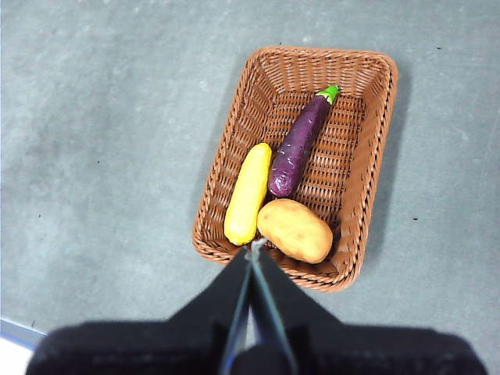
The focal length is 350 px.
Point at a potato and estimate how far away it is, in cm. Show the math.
Position in the image: (292, 226)
Opposite edges: (265, 205), (326, 254)
Apparent size = √((326 − 265)² + (254 − 205)²) = 78 px
Actual size ≈ 8.6 cm
Distance from the camera = focal length × actual size ÷ apparent size = 350 × 8.6 ÷ 78 = 38.6 cm
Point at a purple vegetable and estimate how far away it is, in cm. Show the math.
Position in the image: (294, 151)
Opposite edges: (288, 133), (312, 143)
Apparent size = √((312 − 288)² + (143 − 133)²) = 26 px
Actual size ≈ 3.2 cm
Distance from the camera = focal length × actual size ÷ apparent size = 350 × 3.2 ÷ 26 = 43.1 cm
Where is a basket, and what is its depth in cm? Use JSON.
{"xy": [282, 77], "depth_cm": 48.6}
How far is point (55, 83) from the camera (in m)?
0.61
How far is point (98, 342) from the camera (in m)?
0.05
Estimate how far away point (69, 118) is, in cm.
58.1
